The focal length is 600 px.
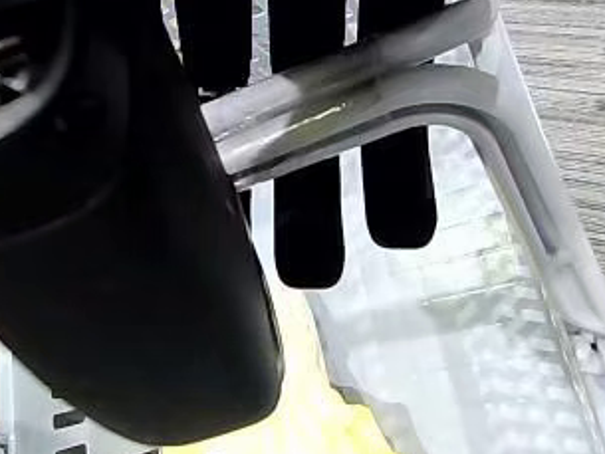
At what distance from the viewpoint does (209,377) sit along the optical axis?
0.08 m

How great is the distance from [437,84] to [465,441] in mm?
309

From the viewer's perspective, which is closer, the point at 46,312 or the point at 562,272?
the point at 46,312

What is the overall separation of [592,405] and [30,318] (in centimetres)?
17.1

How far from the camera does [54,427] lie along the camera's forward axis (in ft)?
1.02

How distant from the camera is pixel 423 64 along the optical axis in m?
0.10

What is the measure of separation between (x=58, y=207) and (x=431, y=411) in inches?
13.74

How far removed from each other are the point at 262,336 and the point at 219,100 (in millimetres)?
40

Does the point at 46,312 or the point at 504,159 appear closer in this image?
the point at 46,312

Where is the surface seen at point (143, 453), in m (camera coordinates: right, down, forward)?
(-0.093, 0.130, 0.356)

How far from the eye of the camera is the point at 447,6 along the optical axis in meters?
0.09

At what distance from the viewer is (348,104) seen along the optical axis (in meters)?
0.09

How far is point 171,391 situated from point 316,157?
0.141 feet

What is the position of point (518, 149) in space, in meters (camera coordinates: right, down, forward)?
(0.039, -0.014, 0.110)

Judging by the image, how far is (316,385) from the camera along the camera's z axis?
1.211 feet

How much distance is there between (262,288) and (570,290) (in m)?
0.10

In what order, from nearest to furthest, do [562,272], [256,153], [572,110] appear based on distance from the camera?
[256,153] → [562,272] → [572,110]

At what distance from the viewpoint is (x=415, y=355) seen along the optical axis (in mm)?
379

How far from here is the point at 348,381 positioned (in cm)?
38.4

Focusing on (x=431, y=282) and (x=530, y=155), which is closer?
(x=530, y=155)

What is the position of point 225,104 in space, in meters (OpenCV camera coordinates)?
(-0.013, -0.020, 0.096)

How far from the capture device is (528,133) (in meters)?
0.11

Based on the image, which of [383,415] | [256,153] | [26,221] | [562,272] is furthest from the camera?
[383,415]
